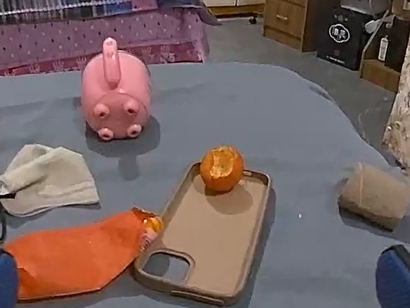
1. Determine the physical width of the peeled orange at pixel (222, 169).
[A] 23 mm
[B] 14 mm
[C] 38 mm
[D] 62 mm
[C] 38 mm
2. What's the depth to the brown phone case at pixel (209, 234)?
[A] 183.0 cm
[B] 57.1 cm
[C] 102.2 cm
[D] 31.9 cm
[D] 31.9 cm
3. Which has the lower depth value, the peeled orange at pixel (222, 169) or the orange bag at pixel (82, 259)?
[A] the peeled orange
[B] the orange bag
[B] the orange bag
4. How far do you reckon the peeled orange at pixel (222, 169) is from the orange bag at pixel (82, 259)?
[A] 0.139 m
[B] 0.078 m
[A] 0.139 m
